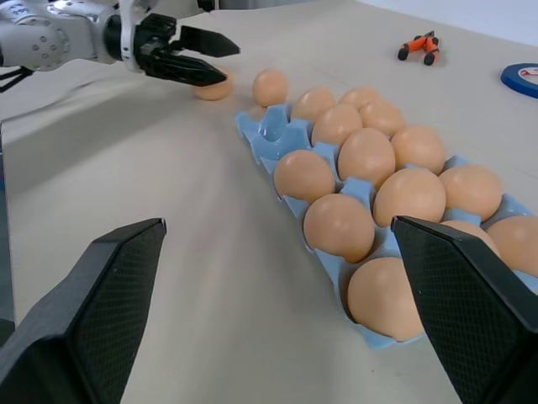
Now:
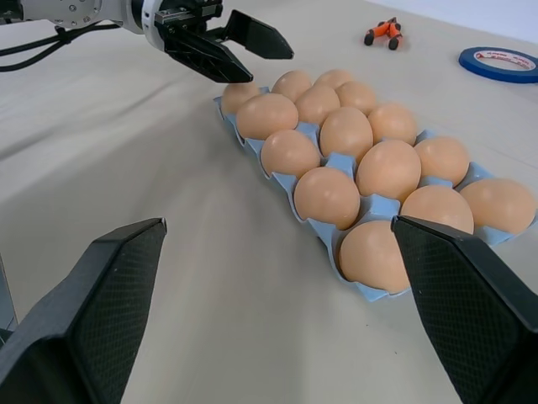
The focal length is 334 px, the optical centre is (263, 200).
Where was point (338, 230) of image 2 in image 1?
[347, 263]
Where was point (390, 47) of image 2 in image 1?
[425, 62]
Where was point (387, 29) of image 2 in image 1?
[424, 43]
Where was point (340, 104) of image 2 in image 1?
[362, 125]
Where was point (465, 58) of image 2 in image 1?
[508, 75]
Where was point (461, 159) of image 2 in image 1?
[492, 191]
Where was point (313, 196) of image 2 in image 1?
[323, 225]
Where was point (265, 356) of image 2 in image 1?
[256, 398]
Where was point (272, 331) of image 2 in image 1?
[268, 369]
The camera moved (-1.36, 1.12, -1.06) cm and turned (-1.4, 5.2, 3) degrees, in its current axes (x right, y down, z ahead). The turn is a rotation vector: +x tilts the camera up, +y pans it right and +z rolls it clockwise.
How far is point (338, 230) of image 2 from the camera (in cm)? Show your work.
In image 1: (347, 263)
Lens distortion: small
Corrected for the turn = (347, 263) rotated by (1.4, -5.2, -3) degrees = (318, 250)
Parallax in x = 318 − 338 = -20 px
Pixels from centre = 318 − 263 = 55 px
Depth = (focal length × move right − pixels from centre × move ahead) ÷ parallax = (334 × (-1.36) − 55 × (-1.06)) ÷ (-20) = (-454.24 − (-58.3)) ÷ (-20) = -395.94 ÷ (-20) = 19.8 cm
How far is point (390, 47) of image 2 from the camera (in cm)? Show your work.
In image 1: (425, 62)
Lens distortion: small
Corrected for the turn = (425, 62) rotated by (1.4, -5.2, -3) degrees = (383, 50)
Parallax in x = 383 − 390 = -7 px, too small to triangulate
Depth by eye ≈ 52.7 cm
